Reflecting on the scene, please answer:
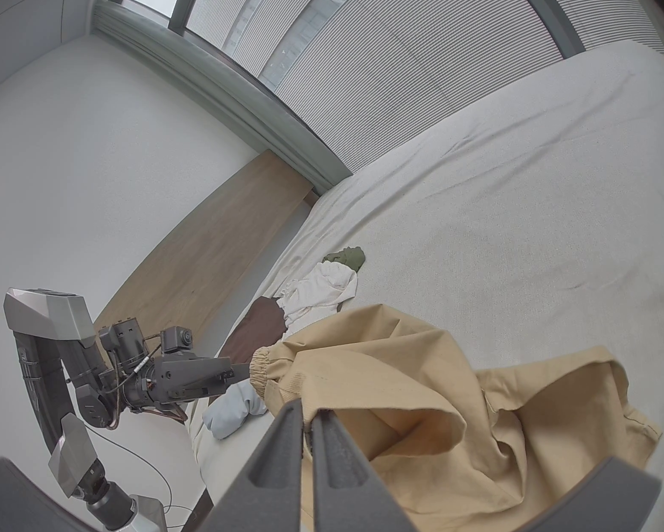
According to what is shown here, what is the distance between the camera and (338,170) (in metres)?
1.29

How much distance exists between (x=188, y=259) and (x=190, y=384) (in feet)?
2.71

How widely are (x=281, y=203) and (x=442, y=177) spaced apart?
3.086ft

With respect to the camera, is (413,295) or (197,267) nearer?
(413,295)

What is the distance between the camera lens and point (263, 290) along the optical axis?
88.2 centimetres

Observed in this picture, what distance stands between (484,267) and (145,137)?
4.990 ft

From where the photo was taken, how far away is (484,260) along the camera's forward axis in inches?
10.88

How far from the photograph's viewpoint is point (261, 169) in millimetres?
1230

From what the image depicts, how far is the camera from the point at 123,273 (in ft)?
2.27

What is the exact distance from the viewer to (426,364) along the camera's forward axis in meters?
0.19

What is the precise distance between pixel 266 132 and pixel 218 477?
1.52 meters

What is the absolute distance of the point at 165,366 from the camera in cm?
18.7

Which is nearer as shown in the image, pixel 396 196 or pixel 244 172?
pixel 396 196

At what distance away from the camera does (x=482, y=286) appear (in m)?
0.25

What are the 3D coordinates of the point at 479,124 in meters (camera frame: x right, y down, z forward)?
(0.453, -0.432, 0.554)

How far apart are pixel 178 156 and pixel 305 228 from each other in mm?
828

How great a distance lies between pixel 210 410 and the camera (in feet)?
1.27

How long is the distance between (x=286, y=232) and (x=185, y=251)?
1.904 feet

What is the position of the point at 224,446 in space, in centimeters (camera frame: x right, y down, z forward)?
(-22.6, 39.1, 35.5)

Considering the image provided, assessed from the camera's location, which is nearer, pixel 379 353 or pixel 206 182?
pixel 379 353

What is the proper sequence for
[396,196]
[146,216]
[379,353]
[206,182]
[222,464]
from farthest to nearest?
1. [206,182]
2. [146,216]
3. [396,196]
4. [222,464]
5. [379,353]

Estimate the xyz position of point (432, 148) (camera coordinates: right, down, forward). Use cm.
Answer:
(34.3, -39.8, 68.4)

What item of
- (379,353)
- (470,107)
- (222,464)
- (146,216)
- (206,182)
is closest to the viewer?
(379,353)
